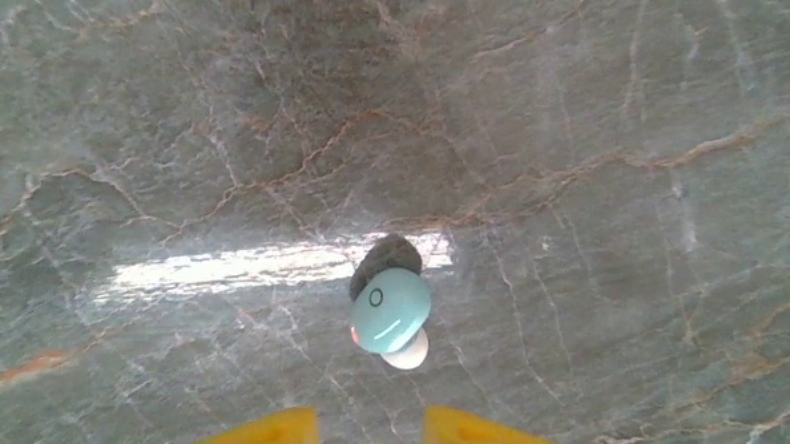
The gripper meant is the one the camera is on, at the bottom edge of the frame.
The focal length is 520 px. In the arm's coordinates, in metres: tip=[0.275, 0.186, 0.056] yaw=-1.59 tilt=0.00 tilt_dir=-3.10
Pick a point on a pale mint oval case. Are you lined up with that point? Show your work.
Pale mint oval case: pixel (393, 306)
Going straight down, the gripper lands at: (371, 339)
Offset right in the picture ≈ 0.005 m
Offset up in the picture ≈ 0.008 m
Picture right, in the arm's axes = (cos(yaw), sin(yaw)) = (cos(-1.59), sin(-1.59)) = (-0.019, -1.000)
Picture up, in the arm's axes = (-sin(yaw), cos(yaw)) = (1.000, -0.019)
Move = offset right · picture right + offset up · picture up = 0.005 · (-0.019, -1.000) + 0.008 · (1.000, -0.019) = (0.008, -0.005) m
Target = tip + move = (0.275, 0.186) + (0.008, -0.005) = (0.283, 0.181) m
Distance to move = √(0.008² + (-0.005)²) = 0.009 m
Lined up (within 0.02 m)? 0.009 < 0.02, so yes
